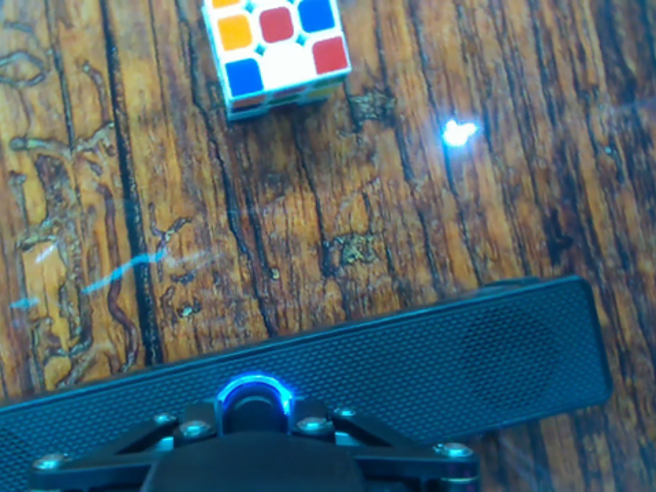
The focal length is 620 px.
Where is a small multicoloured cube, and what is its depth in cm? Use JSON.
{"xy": [275, 49], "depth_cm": 26.7}
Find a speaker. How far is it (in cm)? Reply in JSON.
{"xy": [480, 347], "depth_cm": 28.1}
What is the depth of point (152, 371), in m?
0.263
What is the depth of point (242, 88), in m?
0.267
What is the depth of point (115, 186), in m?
0.322
